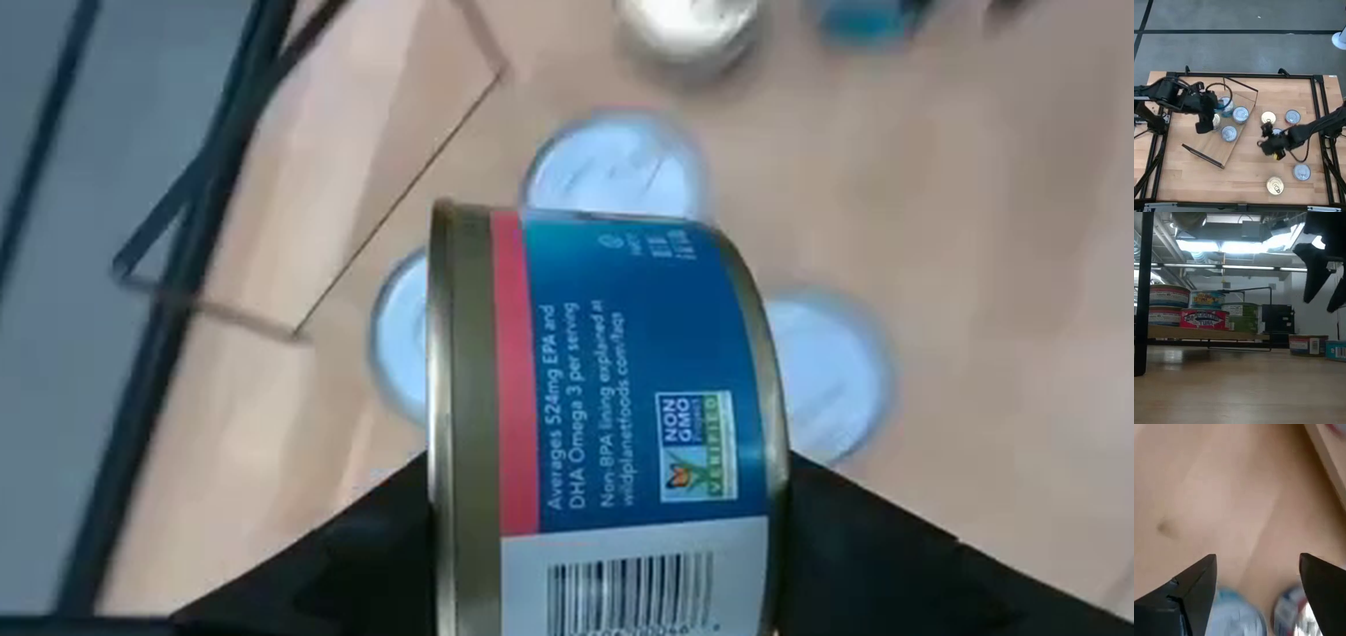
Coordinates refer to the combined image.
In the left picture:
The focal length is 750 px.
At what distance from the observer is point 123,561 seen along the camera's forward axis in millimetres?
482

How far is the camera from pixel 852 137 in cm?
43.8

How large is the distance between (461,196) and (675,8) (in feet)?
0.53

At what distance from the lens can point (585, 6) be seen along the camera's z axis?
0.49m

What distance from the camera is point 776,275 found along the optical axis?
1.414 ft

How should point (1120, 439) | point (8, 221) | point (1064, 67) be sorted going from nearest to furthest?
point (1120, 439) → point (1064, 67) → point (8, 221)

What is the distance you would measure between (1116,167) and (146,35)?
5.603 feet

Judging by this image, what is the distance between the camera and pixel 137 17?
1.56 metres

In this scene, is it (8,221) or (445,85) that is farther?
(8,221)

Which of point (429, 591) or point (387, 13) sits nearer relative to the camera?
point (429, 591)

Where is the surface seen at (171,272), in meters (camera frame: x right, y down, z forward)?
(-0.274, -0.032, 0.506)

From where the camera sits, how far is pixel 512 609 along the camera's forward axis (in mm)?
82

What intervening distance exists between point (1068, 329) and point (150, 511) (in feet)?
1.85

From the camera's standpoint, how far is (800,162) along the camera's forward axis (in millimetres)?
441

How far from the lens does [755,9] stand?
427 mm

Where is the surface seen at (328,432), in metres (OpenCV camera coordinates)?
(-0.154, 0.074, 0.470)
